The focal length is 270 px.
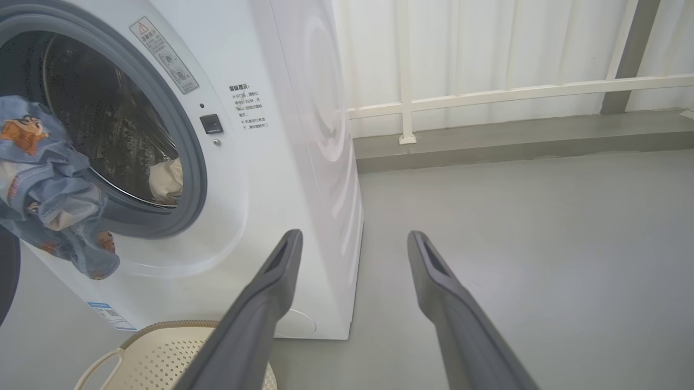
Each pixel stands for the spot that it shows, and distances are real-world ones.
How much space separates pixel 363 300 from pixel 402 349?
5.79 inches

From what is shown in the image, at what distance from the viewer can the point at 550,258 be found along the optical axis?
639 millimetres

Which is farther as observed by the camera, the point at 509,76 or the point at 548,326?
the point at 509,76

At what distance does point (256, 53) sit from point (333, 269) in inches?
12.97

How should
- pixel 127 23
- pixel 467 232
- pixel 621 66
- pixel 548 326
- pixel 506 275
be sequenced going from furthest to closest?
1. pixel 621 66
2. pixel 467 232
3. pixel 506 275
4. pixel 548 326
5. pixel 127 23

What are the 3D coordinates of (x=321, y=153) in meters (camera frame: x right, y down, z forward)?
(-0.039, -0.097, 0.421)

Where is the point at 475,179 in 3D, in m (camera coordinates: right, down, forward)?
(0.490, -0.135, 1.009)

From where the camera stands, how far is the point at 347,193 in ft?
2.01

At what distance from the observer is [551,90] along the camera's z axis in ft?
3.46

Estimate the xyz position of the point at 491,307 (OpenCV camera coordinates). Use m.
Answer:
(0.309, 0.198, 0.563)

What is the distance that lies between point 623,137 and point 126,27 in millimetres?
1464

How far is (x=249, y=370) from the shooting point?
60 mm

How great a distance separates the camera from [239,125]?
301 mm

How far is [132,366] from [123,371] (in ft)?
0.05

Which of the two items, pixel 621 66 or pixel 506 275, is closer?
pixel 506 275

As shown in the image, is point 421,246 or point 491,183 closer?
point 421,246

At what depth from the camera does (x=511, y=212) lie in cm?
81.4

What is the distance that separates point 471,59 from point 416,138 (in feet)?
1.23

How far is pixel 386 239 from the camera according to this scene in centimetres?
81.1

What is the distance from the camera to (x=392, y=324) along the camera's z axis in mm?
576

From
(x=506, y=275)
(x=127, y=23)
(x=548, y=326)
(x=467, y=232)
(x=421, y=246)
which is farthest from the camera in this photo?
(x=467, y=232)

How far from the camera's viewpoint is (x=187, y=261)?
479mm

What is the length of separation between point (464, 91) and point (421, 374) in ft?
3.61
